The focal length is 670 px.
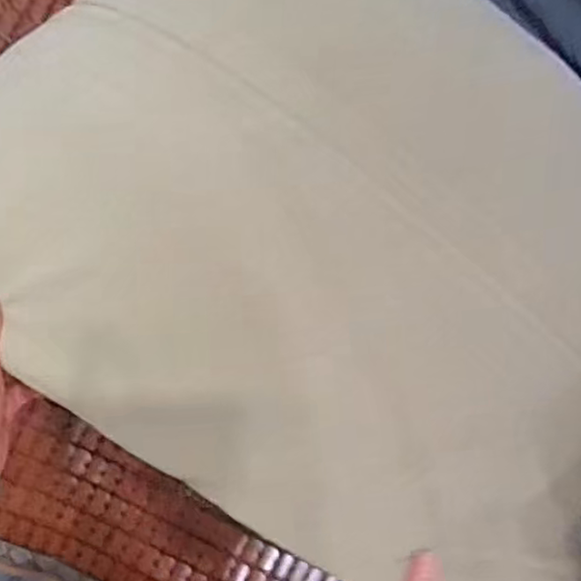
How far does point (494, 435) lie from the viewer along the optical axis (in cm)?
47.0

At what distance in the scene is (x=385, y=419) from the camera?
45.2 centimetres

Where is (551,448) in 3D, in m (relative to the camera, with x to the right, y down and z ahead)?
(0.183, 0.114, 0.484)

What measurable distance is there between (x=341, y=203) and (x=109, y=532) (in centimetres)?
42.0

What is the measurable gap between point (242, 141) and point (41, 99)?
144 mm

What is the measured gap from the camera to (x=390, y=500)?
0.446 meters

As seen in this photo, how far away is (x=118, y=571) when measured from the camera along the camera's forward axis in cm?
65.8

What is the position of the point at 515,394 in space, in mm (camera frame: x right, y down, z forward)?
(158, 76, 487)

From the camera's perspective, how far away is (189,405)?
446 millimetres

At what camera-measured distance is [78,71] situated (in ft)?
1.599

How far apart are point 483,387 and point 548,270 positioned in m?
0.110

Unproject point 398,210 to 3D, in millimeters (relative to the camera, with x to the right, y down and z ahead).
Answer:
(75, -54, 493)

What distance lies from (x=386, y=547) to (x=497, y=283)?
0.208m

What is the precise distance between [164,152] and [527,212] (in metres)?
0.282

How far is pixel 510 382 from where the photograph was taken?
489 millimetres

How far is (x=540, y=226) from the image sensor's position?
53.8cm

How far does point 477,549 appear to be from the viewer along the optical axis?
1.484 ft
